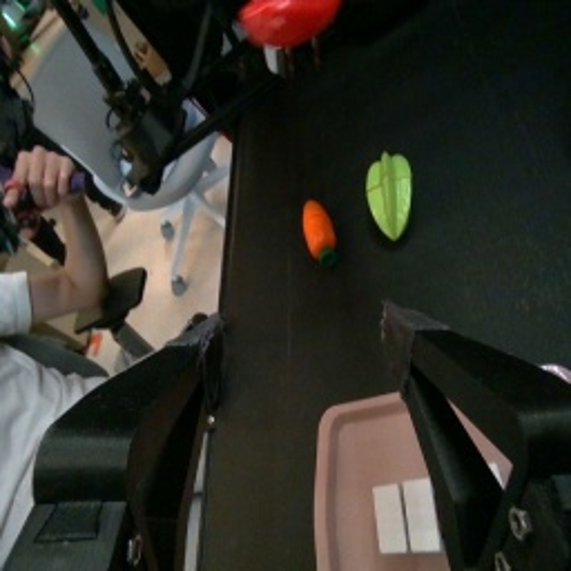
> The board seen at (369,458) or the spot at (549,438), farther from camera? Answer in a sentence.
Comparing the board seen at (369,458) with the spot at (549,438), the object at greater depth is the board seen at (369,458).
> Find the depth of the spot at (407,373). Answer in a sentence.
The spot at (407,373) is at a depth of 126 millimeters.
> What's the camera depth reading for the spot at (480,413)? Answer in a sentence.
The distance between the lens and the spot at (480,413) is 85 millimeters.
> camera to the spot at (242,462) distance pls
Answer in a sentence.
From the look of it, the spot at (242,462) is 398 millimeters from the camera.
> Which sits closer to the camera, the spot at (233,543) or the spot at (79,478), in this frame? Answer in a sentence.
Of the spot at (233,543) and the spot at (79,478), the camera is closer to the spot at (79,478).
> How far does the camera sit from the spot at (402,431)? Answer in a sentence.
The camera's distance to the spot at (402,431) comes out to 321 millimeters.
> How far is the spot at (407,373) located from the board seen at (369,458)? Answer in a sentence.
The 3D distance between the spot at (407,373) and the board seen at (369,458) comes to 226 millimeters.
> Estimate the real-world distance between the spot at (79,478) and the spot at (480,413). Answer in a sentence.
Going straight from the spot at (79,478) to the spot at (480,413) covers 91 millimeters.
